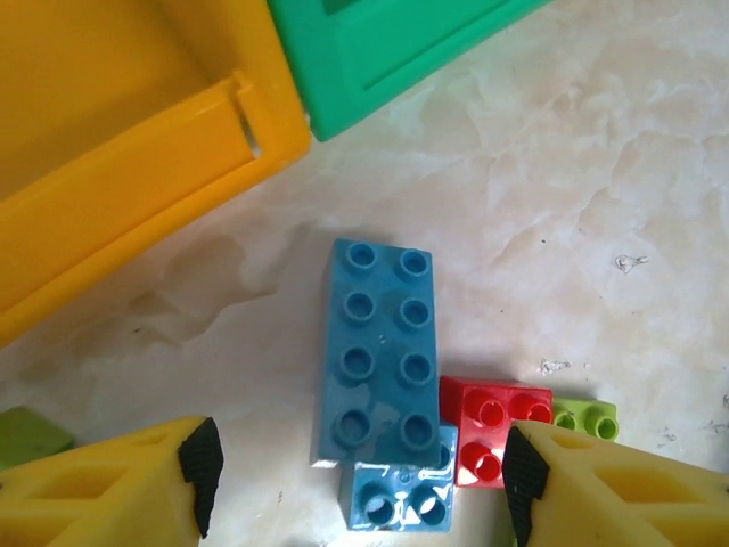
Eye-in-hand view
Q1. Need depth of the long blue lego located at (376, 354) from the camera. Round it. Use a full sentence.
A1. The long blue lego located at (376, 354) lies at roughly 12 cm from the camera.

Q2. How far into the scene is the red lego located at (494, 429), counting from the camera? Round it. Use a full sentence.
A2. From where the picture was taken, the red lego located at (494, 429) is about 14 cm away.

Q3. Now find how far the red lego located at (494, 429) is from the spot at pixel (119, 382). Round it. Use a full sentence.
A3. The segment joining the spot at pixel (119, 382) and the red lego located at (494, 429) has a length of 12 cm.

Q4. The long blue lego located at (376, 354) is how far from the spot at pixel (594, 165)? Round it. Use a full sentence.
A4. The distance of the spot at pixel (594, 165) from the long blue lego located at (376, 354) is about 12 cm.

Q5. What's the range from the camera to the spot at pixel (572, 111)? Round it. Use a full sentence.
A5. The spot at pixel (572, 111) sits 18 cm from the camera.

